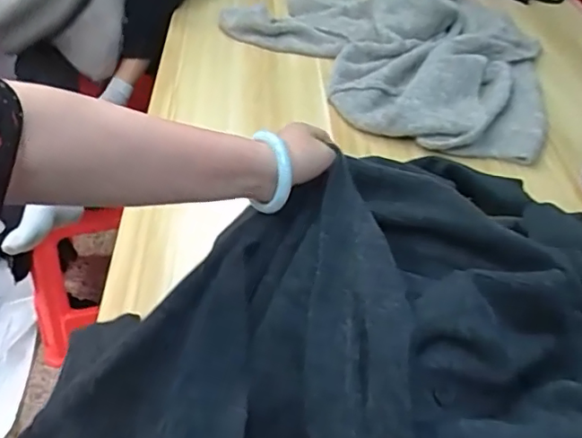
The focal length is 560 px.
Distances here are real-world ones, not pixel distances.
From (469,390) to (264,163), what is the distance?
23.3cm

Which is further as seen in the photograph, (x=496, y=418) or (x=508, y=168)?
(x=508, y=168)

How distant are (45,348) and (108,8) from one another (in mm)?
811

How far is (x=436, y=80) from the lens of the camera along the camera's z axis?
0.999 m

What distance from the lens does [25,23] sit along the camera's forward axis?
114.7cm

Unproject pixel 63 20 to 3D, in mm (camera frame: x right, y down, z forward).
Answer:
(-462, -403, 1130)

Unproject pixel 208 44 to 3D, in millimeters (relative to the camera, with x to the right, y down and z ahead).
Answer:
(-172, -365, 1165)

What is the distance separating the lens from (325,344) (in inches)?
16.69

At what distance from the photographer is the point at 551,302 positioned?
1.561 ft

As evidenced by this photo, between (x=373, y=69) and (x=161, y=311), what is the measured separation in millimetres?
686

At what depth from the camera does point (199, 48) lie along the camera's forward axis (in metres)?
1.170

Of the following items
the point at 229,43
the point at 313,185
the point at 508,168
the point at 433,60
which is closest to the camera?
the point at 313,185

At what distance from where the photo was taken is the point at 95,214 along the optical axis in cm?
113.9

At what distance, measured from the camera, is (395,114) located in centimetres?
91.5

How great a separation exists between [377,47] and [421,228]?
608 mm

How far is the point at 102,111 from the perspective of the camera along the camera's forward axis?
1.297 ft

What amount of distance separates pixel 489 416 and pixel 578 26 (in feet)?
3.376

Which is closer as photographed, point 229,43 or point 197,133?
point 197,133

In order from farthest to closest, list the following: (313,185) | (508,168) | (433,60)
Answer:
(433,60)
(508,168)
(313,185)

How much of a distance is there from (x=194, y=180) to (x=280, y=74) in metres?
0.725

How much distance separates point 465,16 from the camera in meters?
1.229

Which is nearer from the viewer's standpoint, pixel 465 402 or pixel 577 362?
pixel 465 402

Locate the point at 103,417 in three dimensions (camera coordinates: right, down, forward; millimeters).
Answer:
(-153, 163, 461)
